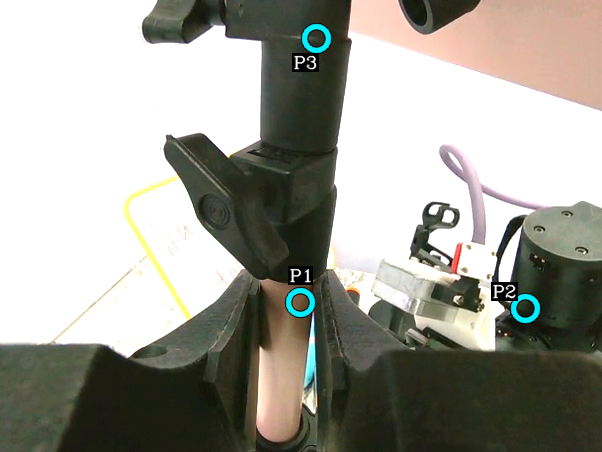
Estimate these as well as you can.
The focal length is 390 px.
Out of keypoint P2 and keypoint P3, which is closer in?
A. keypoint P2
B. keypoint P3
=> B
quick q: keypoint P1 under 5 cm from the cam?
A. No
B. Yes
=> A
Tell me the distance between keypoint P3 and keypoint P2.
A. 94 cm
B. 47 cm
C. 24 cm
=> C
